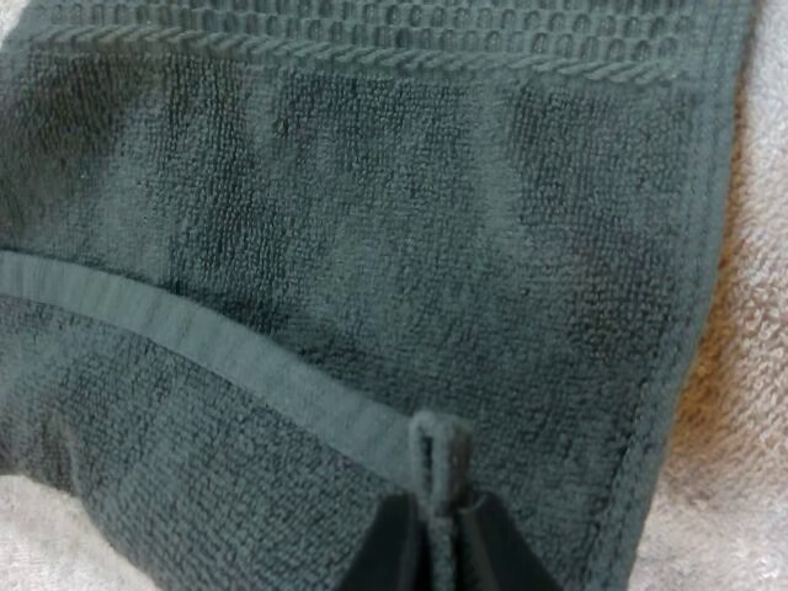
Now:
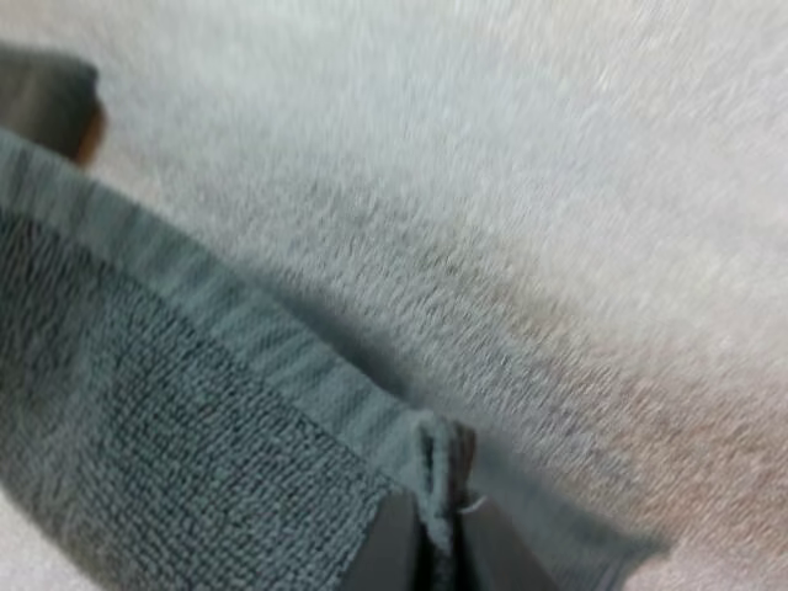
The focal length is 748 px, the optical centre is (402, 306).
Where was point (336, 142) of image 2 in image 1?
out of view
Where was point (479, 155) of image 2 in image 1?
out of view
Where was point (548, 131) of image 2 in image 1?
out of view
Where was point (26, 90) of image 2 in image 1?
out of view
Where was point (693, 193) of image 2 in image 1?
out of view
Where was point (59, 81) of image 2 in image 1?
out of view
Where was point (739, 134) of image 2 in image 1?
out of view
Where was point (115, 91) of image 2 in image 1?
out of view
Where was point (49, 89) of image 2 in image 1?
out of view
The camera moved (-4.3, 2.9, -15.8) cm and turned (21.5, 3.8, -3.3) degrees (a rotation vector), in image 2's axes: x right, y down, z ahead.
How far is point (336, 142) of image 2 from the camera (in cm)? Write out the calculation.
Same point in image 1: out of view, so can't triangulate
Depth ~ 40.9 cm
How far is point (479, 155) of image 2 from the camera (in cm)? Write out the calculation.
Same point in image 1: out of view, so can't triangulate
Depth ~ 38.2 cm
